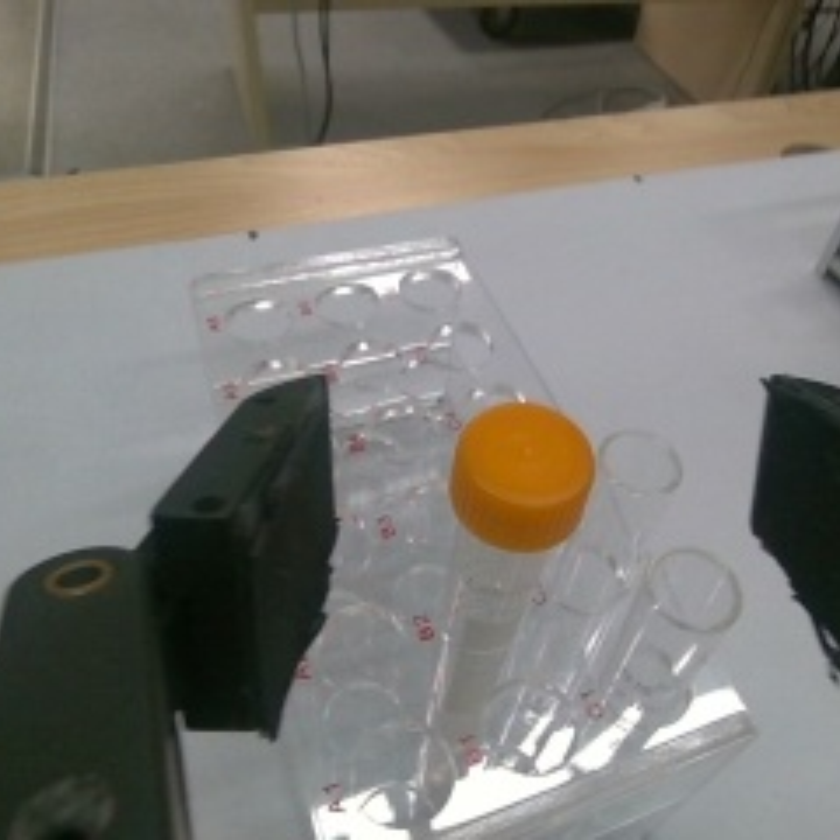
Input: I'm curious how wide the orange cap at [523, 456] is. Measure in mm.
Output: 19 mm
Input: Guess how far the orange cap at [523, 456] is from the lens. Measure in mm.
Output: 111 mm
